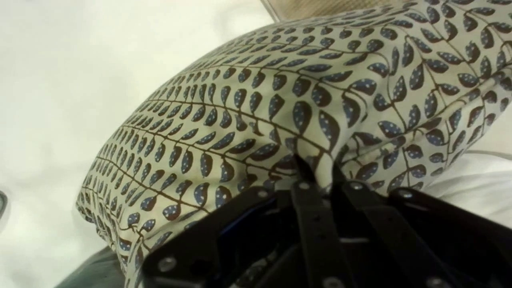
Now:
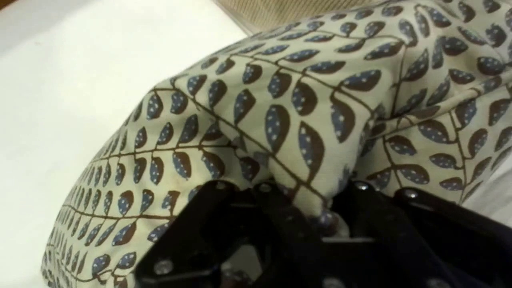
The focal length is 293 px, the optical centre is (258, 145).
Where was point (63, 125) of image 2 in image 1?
[92, 68]
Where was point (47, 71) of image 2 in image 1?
[80, 16]
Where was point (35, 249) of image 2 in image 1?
[66, 165]
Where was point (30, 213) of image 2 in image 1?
[63, 137]
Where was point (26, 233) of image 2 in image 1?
[60, 152]
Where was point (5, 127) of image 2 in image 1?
[44, 62]
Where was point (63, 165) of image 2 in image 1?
[91, 103]
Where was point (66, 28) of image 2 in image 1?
out of view
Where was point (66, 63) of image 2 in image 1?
[97, 11]
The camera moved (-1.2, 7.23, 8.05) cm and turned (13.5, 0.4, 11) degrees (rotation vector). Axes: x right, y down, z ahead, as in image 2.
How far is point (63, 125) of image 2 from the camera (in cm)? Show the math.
Match in image 1: (92, 68)
Lens distortion: small
Corrected for the turn = (92, 68) rotated by (-13.5, -0.4, -11) degrees = (88, 171)
Parallax in y = 171 - 125 = 46 px
Pixels from centre = 171 - 145 = 26 px
Depth = (focal length * move down - pixels from centre * move ahead) / parallax = (293 * 7.23 - 26 * 8.05) / 46 = (2118.39 - 209.3) / 46 = 1909.09 / 46 = 41.5 cm
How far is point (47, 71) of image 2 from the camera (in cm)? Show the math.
Match in image 1: (80, 16)
Lens distortion: small
Corrected for the turn = (80, 16) rotated by (-13.5, -0.4, -11) degrees = (74, 125)
Parallax in y = 125 - 71 = 54 px
Pixels from centre = 125 - 145 = -20 px
Depth = (focal length * move down - pixels from centre * move ahead) / parallax = (293 * 7.23 - (-20) * 8.05) / 54 = (2118.39 - (-161)) / 54 = 2279.39 / 54 = 42.2 cm
